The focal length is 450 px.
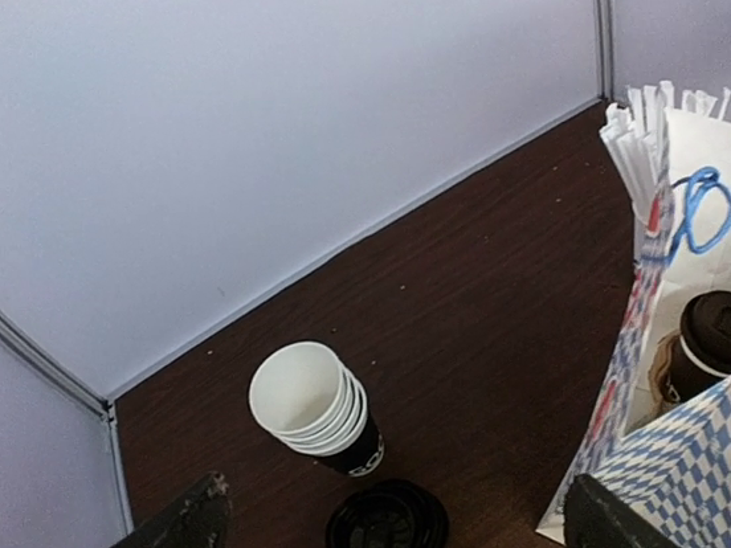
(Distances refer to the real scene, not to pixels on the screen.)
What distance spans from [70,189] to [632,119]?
0.673 meters

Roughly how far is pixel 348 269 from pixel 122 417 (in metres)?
0.439

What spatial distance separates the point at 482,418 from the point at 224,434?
1.075ft

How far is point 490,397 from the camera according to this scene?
46.6 centimetres

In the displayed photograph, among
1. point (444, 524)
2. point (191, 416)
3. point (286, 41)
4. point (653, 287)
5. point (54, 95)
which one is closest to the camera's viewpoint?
point (653, 287)

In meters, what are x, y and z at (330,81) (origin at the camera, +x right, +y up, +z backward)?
(-0.051, 0.269, -0.583)

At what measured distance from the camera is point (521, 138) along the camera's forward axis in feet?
2.595

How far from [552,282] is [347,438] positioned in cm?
33.7

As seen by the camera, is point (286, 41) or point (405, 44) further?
point (405, 44)

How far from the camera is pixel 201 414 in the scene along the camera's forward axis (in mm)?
575

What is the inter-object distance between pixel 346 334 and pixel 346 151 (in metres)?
0.271

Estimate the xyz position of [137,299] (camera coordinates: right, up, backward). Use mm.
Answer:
(-346, -39, -616)

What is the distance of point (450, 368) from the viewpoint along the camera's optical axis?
50.8 cm

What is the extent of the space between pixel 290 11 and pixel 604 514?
601mm

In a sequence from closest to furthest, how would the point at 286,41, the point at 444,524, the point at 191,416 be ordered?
the point at 444,524 → the point at 286,41 → the point at 191,416

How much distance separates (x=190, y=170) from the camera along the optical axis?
1.835ft

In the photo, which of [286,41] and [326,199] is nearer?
[286,41]

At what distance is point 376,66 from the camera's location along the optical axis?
1.967 ft

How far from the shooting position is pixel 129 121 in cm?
48.7

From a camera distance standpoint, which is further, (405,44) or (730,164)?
(405,44)

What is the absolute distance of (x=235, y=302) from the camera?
701 mm

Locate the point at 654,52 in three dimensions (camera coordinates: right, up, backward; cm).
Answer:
(55.9, 43.7, -66.7)

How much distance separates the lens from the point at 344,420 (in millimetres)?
363
